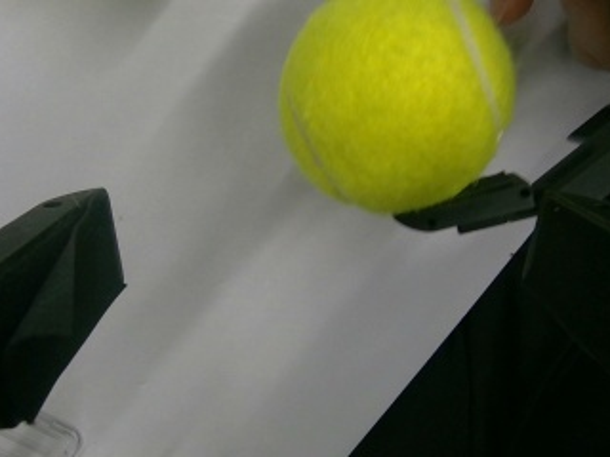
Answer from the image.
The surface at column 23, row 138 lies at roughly 17.5 cm from the camera.
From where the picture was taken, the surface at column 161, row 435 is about 20.7 cm away.
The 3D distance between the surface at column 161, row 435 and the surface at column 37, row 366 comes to 16.9 cm.
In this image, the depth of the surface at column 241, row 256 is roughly 19.7 cm.
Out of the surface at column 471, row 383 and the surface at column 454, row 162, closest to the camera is the surface at column 454, row 162.
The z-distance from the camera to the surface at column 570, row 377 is 23.8 cm.
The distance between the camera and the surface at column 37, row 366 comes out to 6.4 cm.
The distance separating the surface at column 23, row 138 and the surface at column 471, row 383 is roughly 25.3 cm.
